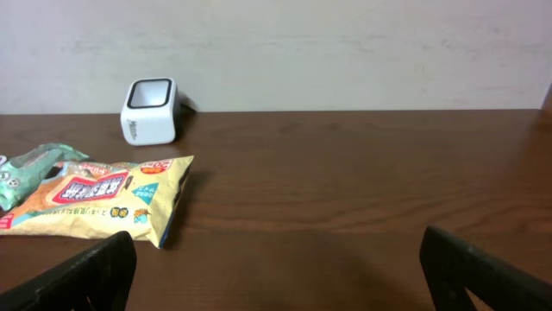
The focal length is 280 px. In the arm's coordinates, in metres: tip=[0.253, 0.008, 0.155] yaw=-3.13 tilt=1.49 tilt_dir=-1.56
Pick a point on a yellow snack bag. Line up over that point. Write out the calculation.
Yellow snack bag: at (94, 197)
Spot straight below the gripper: below the picture
Gap right in the picture ≈ -0.210 m
Gap up in the picture ≈ 0.185 m
Picture right, in the arm's axes = (cos(yaw), sin(yaw)) = (cos(-3.13), sin(-3.13)) = (-1.000, -0.012)
Picture up, in the arm's axes = (-sin(yaw), cos(yaw)) = (0.012, -1.000)
Move = gap right * picture right + gap up * picture up = -0.210 * (-1.000, -0.012) + 0.185 * (0.012, -1.000) = (0.212, -0.182) m
New position = tip + move = (0.253, 0.008) + (0.212, -0.182) = (0.465, -0.174) m
Length of the move = sqrt(0.212^2 + (-0.182)^2) = 0.279 m
Lined up before the move (within 0.02 m)? 0.279 >= 0.02, so no
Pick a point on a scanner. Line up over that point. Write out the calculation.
Scanner: at (148, 111)
Spot straight below the gripper: below the picture
Gap right in the picture ≈ -0.216 m
Gap up in the picture ≈ 0.379 m
Picture right, in the arm's axes = (cos(yaw), sin(yaw)) = (cos(-3.13), sin(-3.13)) = (-1.000, -0.012)
Picture up, in the arm's axes = (-sin(yaw), cos(yaw)) = (0.012, -1.000)
Move = gap right * picture right + gap up * picture up = -0.216 * (-1.000, -0.012) + 0.379 * (0.012, -1.000) = (0.221, -0.376) m
New position = tip + move = (0.253, 0.008) + (0.221, -0.376) = (0.474, -0.368) m
Length of the move = sqrt(0.221^2 + (-0.376)^2) = 0.436 m
Lined up before the move (within 0.02 m)? 0.436 >= 0.02, so no
